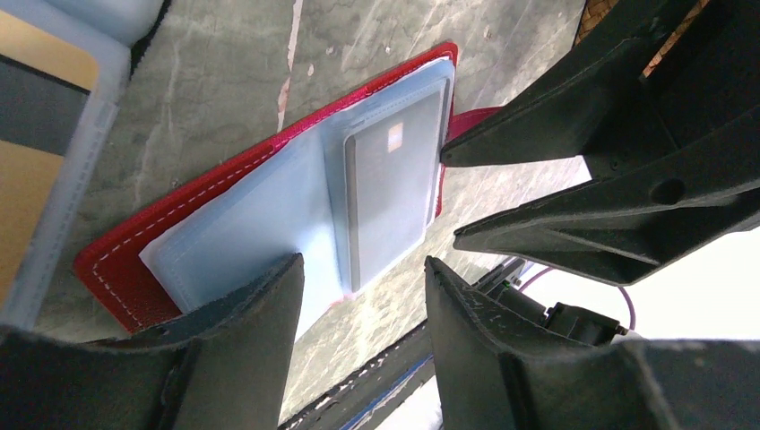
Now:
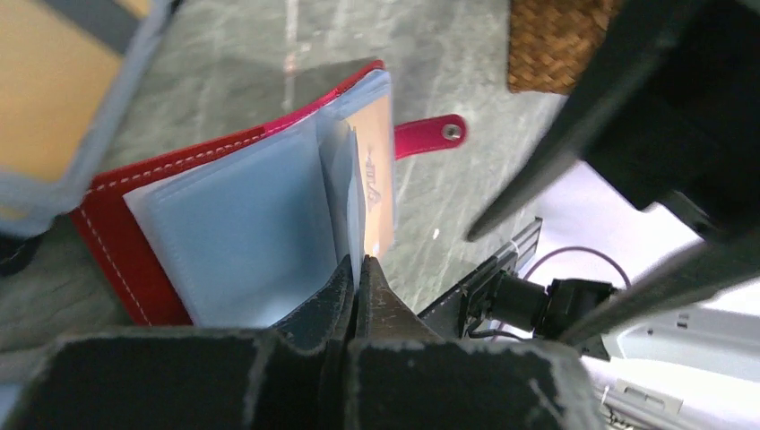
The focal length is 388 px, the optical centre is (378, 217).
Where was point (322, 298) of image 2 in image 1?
on the gripper
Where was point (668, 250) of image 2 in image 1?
[684, 283]
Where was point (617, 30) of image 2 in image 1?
moved
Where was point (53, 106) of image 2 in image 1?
out of view
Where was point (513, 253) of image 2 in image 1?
[520, 261]
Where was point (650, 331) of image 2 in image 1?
hidden
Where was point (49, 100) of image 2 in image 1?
out of view
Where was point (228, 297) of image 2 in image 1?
hidden
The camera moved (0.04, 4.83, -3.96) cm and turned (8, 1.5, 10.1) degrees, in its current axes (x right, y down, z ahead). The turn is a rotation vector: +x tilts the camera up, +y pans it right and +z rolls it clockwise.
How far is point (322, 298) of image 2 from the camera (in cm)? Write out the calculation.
Match in image 1: it moves with the camera, so can't triangulate
Depth ≈ 9.8 cm
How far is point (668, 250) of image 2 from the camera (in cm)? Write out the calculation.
Match in image 1: (684, 283)
Lens distortion: small
Corrected for the turn = (684, 283) rotated by (-8, -1.5, -10.1) degrees = (686, 283)
Parallax in y = 283 - 250 = 33 px
Pixels from centre = 283 - 217 = 66 px
Depth = (focal length * move down - pixels from centre * move ahead) / parallax = (388 * 4.83 - 66 * (-3.96)) / 33 = (1874.04 - (-261.36)) / 33 = 2135.4 / 33 = 64.7 cm
